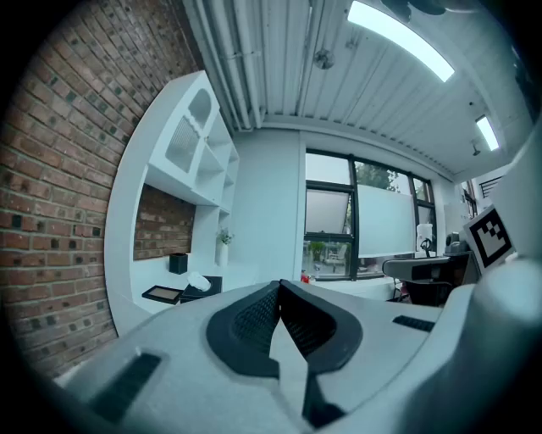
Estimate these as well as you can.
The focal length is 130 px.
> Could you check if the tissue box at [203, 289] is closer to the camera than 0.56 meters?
Yes
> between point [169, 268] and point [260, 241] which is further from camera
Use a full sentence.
Comparing point [260, 241] and point [169, 268], the more distant object is point [260, 241].
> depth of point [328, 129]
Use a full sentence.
The distance from the camera to point [328, 129] is 1.7 meters.
